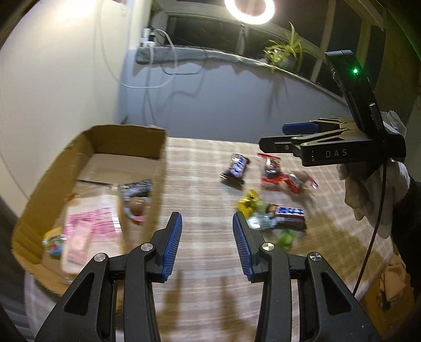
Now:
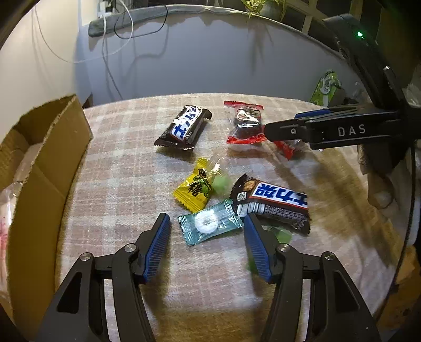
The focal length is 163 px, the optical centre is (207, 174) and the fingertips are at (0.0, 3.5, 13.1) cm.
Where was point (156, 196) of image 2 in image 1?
[224, 207]
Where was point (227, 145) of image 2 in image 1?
[260, 182]
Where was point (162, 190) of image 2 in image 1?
[228, 205]
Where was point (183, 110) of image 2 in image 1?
[233, 156]
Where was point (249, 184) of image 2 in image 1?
[272, 207]
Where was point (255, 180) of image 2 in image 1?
[275, 205]
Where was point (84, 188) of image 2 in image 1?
[172, 198]
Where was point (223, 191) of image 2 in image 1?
[261, 208]
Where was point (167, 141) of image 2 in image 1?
[228, 177]
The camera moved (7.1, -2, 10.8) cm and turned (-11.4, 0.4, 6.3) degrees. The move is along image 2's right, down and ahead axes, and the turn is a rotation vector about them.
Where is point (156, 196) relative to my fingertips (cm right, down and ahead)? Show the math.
Match in image 1: (224, 207)
Lens distortion: small
Corrected for the turn = (224, 207) rotated by (11.4, -0.4, -6.3) degrees = (224, 172)
Disparity in x = 224 - 156 = 68 px
Pixels from centre = 224 - 207 = 17 px
Depth = (focal length * move right - pixels from centre * move ahead) / disparity = (163 * 7.1 - 17 * 10.8) / 68 = (1157.3 - 183.6) / 68 = 973.7 / 68 = 14.3 cm
Right of the camera ≈ -4.8 cm
Down from the camera ≈ 2.0 cm
From the fingertips = (right, down, depth) - fingertips = (-4.8, 2.0, 14.3) - (0.0, 3.5, 13.1) = (-4.8, -1.5, 1.2) cm
Is that point where the fingertips would close? no
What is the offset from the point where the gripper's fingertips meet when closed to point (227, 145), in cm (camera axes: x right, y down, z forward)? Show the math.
Match in image 1: (260, 182)
Lens distortion: too large to triangulate
Depth by eye ≈ 18.0 cm
Right of the camera ≈ 2.3 cm
Down from the camera ≈ -3.4 cm
From the fingertips = (right, down, depth) - fingertips = (2.3, -3.4, 18.0) - (0.0, 3.5, 13.1) = (2.3, -6.9, 4.9) cm
Is that point where the fingertips would close? no
